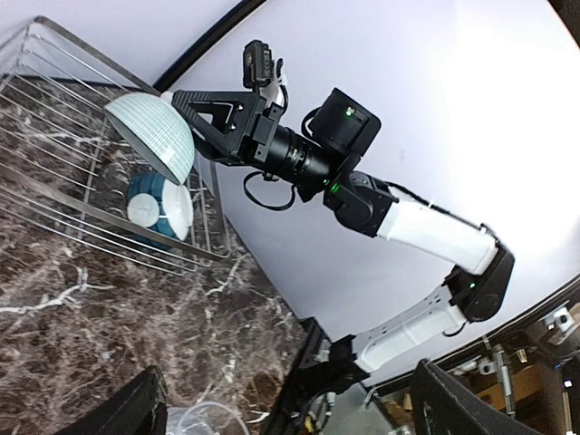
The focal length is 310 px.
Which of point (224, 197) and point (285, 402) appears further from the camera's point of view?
point (224, 197)

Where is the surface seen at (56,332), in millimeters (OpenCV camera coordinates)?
(-247, 124, 263)

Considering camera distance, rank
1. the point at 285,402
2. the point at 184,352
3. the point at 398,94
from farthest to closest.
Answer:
the point at 398,94 → the point at 285,402 → the point at 184,352

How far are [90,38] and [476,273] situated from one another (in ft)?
2.462

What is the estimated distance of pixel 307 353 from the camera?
638mm

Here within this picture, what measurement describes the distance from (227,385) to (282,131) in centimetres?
37.0

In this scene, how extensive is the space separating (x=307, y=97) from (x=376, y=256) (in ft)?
1.278

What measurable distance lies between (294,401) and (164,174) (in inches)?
18.22

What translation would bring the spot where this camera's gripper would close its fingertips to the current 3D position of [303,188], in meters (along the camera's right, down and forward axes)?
(0.022, -0.090, 0.272)

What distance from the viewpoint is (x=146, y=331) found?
1.209 ft

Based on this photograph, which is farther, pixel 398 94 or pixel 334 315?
pixel 334 315

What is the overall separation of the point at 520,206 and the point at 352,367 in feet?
1.667

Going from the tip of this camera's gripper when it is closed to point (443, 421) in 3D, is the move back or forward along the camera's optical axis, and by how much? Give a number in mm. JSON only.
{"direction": "back", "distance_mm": 25}

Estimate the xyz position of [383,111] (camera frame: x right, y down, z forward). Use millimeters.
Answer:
(216, -229, 612)

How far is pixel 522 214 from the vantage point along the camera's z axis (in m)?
0.559

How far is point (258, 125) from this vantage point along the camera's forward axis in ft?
0.941

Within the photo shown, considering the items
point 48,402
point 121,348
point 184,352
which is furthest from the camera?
point 184,352

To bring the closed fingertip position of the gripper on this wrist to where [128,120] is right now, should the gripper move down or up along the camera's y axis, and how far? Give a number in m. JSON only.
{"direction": "up", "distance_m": 0.137}

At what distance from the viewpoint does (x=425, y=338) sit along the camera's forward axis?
16.98 inches

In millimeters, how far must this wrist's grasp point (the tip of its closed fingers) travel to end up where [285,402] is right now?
481

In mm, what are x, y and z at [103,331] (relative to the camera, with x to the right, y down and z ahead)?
(-215, 135, 316)

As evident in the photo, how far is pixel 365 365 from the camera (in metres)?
0.480

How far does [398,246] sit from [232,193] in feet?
1.357

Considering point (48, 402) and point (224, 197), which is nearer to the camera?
point (48, 402)

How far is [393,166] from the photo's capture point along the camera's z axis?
0.633 m

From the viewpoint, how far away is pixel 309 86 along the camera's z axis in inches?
25.46

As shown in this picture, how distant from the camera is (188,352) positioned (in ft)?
1.325
